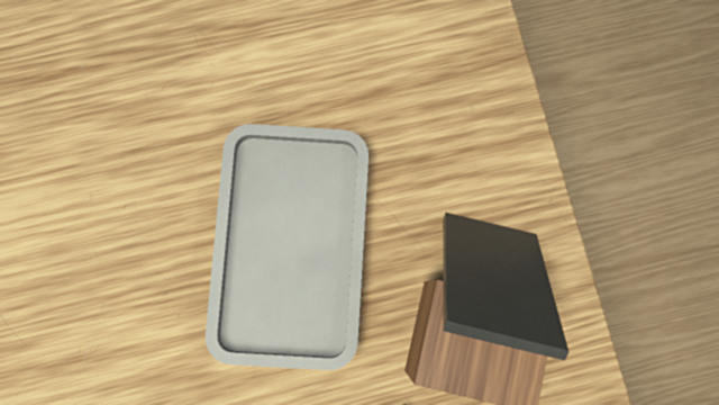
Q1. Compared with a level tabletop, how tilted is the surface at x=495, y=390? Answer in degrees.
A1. 0 degrees

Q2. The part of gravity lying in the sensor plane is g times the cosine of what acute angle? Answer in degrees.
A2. 82 degrees

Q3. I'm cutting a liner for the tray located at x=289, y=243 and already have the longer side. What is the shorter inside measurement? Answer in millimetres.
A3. 91 mm

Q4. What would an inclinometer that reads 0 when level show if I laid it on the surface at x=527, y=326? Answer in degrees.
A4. 53 degrees

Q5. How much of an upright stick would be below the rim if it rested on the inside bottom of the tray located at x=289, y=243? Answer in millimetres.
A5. 11 mm

